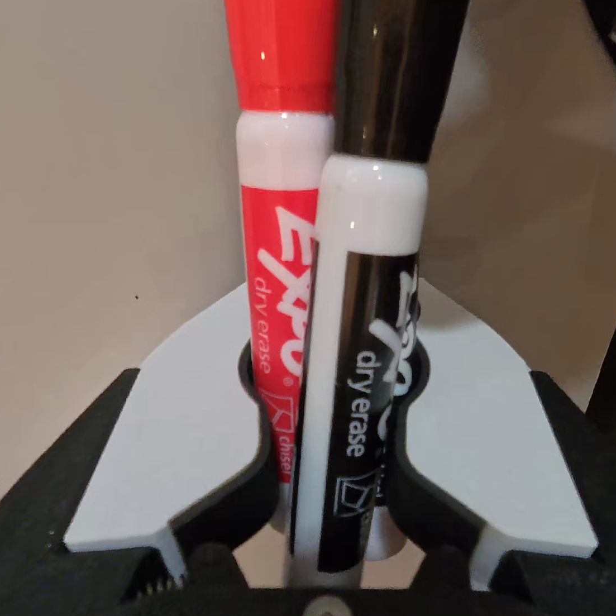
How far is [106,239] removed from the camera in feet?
0.461

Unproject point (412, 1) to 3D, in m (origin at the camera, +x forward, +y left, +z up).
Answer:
(0.055, -0.013, 0.037)

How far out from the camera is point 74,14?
0.396ft

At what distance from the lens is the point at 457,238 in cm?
14.5

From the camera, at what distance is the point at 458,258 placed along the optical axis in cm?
14.7

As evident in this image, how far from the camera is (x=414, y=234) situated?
0.067 m

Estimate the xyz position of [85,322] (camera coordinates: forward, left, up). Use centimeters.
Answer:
(14.9, 7.0, -0.5)

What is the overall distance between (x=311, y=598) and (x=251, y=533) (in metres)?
0.026

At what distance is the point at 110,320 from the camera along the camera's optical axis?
14.9cm

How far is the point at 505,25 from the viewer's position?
0.409ft

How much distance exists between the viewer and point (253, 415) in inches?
3.25

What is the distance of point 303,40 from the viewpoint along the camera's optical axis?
0.215ft

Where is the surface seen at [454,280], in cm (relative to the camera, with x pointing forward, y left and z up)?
(15.0, -5.1, 0.9)
